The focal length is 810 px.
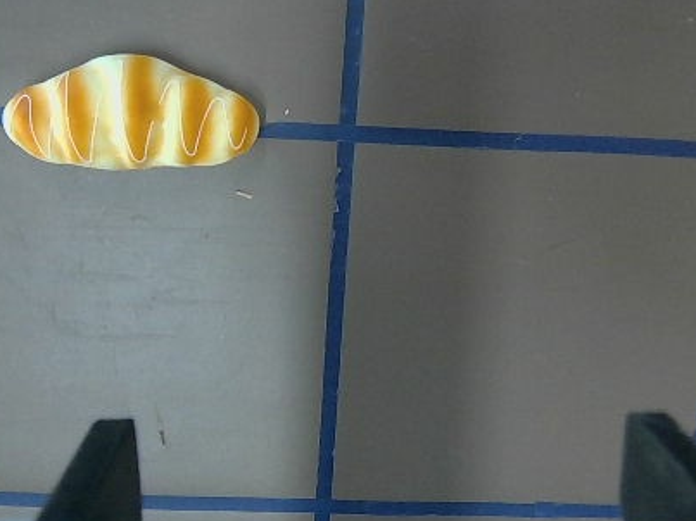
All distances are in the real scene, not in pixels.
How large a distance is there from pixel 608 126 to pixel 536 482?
0.758 ft

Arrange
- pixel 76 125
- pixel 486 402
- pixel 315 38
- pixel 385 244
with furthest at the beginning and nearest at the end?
pixel 486 402 → pixel 385 244 → pixel 315 38 → pixel 76 125

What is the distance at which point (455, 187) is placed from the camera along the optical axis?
18.79 inches

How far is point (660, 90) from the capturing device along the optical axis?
0.471 meters

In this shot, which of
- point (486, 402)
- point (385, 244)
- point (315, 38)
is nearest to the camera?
point (315, 38)

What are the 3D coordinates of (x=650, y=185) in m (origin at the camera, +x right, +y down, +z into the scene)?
(0.180, -0.045, 0.485)

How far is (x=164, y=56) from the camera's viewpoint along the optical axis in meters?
0.446

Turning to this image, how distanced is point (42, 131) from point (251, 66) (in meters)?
0.119

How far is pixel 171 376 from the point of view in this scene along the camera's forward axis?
1.622 ft

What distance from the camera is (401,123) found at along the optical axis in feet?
1.526

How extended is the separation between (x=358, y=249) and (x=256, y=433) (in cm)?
13.4

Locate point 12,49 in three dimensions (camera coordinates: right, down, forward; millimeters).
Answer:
(-185, -117, 438)

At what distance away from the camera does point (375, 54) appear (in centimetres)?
45.4

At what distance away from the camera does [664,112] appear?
18.69 inches

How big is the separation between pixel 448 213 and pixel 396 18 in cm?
11.7

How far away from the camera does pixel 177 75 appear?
428 mm

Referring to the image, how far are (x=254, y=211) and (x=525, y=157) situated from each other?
6.38 inches

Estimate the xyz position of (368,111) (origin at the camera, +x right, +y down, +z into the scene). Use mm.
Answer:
(12, -86, 462)

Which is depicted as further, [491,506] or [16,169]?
[491,506]

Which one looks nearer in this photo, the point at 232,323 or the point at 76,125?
the point at 76,125

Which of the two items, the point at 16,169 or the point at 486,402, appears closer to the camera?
the point at 16,169

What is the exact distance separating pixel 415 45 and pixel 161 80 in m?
0.143

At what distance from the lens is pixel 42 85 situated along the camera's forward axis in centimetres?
42.1
